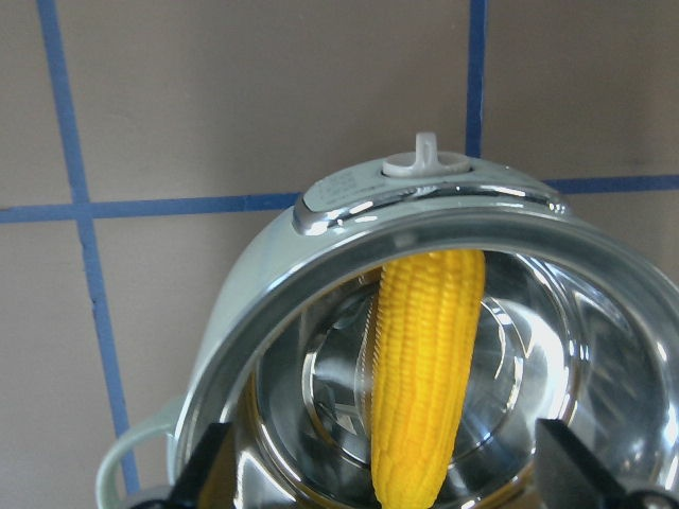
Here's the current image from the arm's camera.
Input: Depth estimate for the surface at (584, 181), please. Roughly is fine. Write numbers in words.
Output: three hundred twelve millimetres
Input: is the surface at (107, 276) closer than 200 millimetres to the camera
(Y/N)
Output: N
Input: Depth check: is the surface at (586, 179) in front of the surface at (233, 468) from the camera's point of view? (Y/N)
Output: N
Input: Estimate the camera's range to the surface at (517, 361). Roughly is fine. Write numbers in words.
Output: two hundred ninety-three millimetres
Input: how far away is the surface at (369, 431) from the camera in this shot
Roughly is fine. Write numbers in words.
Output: two hundred ninety-one millimetres
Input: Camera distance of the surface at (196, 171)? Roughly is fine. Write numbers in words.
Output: two hundred ninety-two millimetres
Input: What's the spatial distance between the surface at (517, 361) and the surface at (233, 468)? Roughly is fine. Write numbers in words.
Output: two hundred one millimetres
